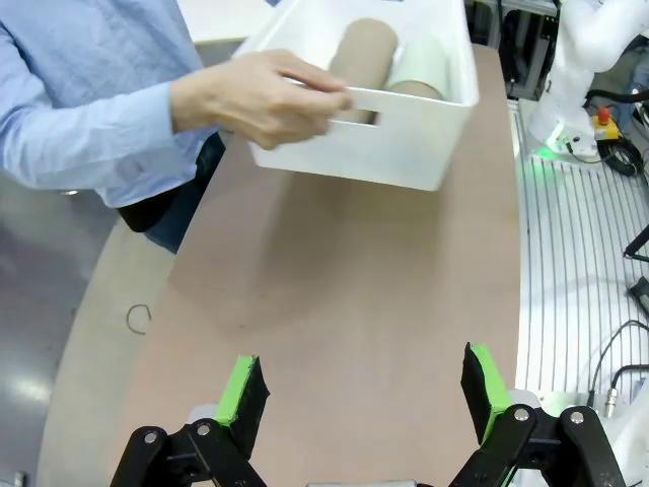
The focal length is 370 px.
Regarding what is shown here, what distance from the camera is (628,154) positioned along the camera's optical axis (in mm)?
845

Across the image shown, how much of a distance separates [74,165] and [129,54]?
0.266 meters

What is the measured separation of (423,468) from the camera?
0.435 m

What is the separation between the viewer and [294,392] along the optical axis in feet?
1.666

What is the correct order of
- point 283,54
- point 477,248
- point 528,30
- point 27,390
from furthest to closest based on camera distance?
point 528,30, point 27,390, point 477,248, point 283,54

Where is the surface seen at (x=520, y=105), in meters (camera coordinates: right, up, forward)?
(0.598, 0.443, 0.958)

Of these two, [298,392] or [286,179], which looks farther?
[286,179]

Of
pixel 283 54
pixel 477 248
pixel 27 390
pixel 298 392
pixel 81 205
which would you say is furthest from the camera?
pixel 81 205

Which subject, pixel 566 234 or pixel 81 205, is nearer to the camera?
pixel 566 234

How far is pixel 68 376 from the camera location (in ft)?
4.785

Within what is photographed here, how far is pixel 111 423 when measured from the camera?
1.335 meters

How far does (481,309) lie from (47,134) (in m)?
0.643

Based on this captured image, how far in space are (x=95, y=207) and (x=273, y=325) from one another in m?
1.995

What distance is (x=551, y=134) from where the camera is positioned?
0.839 meters

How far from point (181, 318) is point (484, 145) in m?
0.673

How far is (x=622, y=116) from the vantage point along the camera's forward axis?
850mm

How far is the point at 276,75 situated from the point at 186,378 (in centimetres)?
46.3

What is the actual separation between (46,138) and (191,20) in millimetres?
1182

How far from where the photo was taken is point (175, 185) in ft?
2.246

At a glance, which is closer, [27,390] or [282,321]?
[282,321]

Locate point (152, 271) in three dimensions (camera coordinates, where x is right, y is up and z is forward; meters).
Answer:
(-0.869, -0.109, 1.706)

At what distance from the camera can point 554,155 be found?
859 mm

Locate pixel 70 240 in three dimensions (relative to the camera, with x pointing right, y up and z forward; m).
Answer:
(-1.563, 0.053, 1.874)
